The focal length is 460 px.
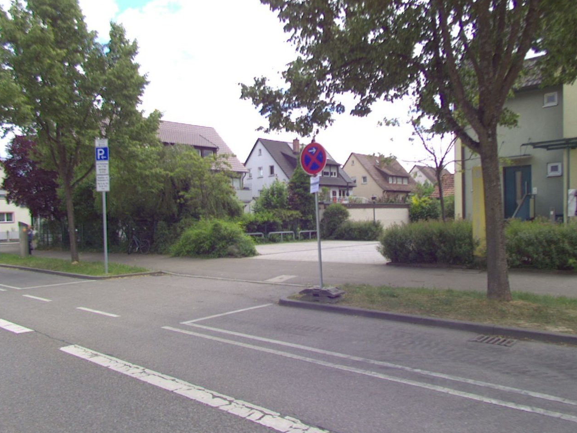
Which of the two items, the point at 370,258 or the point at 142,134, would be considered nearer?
the point at 370,258

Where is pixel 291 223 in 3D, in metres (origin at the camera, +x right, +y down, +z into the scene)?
(0.16, 0.44, 27.59)

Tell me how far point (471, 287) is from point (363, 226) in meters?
17.2

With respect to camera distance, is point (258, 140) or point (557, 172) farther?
point (258, 140)

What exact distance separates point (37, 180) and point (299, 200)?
50.6 feet

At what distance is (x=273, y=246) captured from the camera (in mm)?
23178

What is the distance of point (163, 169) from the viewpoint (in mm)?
20063

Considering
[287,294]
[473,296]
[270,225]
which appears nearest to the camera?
[473,296]

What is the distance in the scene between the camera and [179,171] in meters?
18.2

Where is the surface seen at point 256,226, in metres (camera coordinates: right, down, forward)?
(-1.76, 0.52, 24.48)

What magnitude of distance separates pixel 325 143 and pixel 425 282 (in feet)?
12.7

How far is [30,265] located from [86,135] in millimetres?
6506

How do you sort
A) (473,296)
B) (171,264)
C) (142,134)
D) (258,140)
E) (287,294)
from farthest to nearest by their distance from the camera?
(258,140) → (142,134) → (171,264) → (287,294) → (473,296)

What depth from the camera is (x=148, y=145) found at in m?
19.9

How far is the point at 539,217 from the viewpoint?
1860cm

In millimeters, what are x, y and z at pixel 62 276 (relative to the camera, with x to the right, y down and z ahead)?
(-7439, 1930, 14689)

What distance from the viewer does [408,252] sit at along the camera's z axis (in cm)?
1252

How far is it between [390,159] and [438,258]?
9.54 ft

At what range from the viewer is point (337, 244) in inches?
961

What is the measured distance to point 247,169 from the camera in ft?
184

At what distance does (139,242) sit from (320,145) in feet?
47.3

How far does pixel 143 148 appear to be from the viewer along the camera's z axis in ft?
64.1

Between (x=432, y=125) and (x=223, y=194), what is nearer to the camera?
(x=432, y=125)
